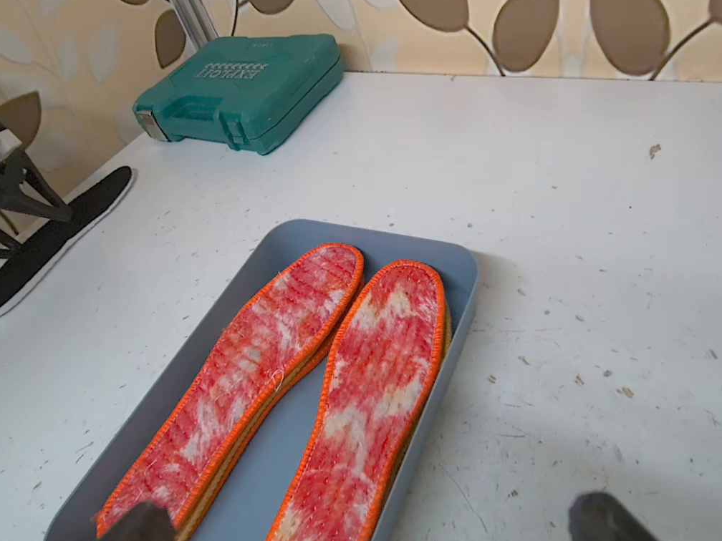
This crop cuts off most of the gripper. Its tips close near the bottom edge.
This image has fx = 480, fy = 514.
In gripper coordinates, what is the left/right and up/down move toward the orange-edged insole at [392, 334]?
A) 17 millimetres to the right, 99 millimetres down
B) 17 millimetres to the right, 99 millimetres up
A)
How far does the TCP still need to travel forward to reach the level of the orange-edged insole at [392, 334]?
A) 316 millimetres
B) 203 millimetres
B)
